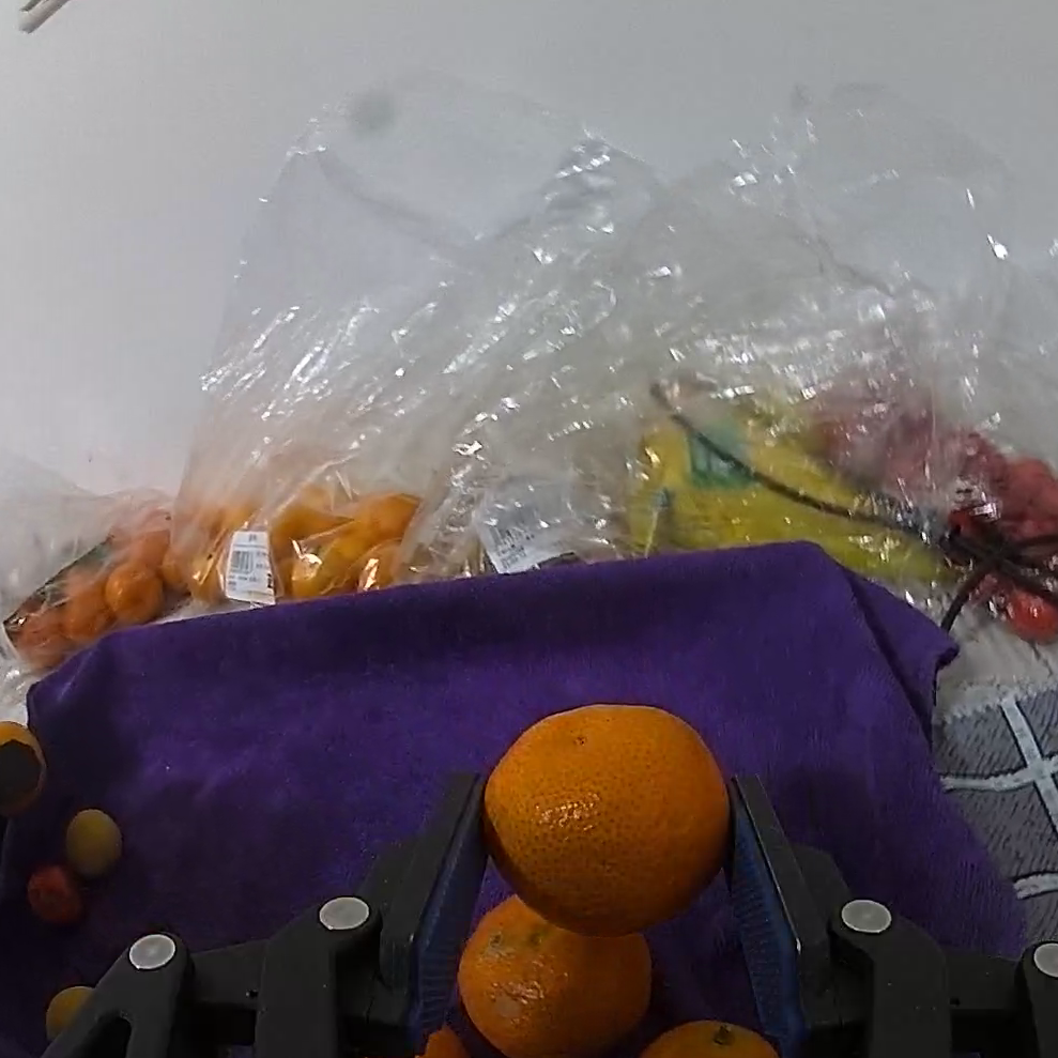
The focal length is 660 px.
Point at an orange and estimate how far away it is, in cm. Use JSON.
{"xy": [607, 809], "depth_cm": 9.9}
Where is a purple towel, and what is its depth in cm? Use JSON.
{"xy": [257, 755], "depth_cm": 22.5}
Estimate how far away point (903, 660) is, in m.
0.18
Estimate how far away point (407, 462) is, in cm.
31.1
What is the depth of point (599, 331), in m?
0.26
